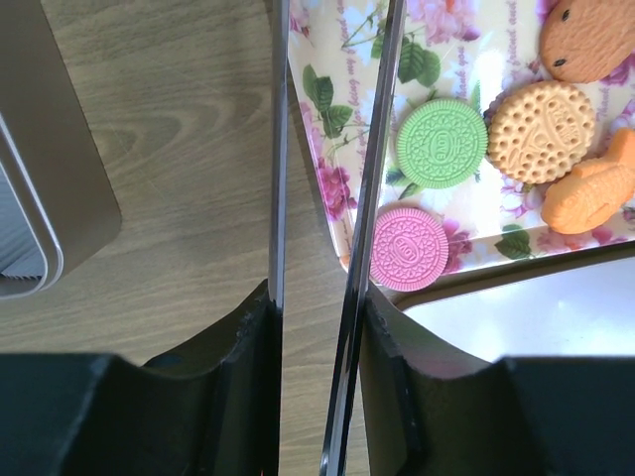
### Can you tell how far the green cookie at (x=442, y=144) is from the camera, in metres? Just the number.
0.190

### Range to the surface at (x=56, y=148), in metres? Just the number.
0.178

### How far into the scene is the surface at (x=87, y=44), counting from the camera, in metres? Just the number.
0.187

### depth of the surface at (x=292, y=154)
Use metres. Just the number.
0.206

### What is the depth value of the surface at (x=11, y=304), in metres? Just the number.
0.249

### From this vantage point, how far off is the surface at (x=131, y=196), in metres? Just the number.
0.218

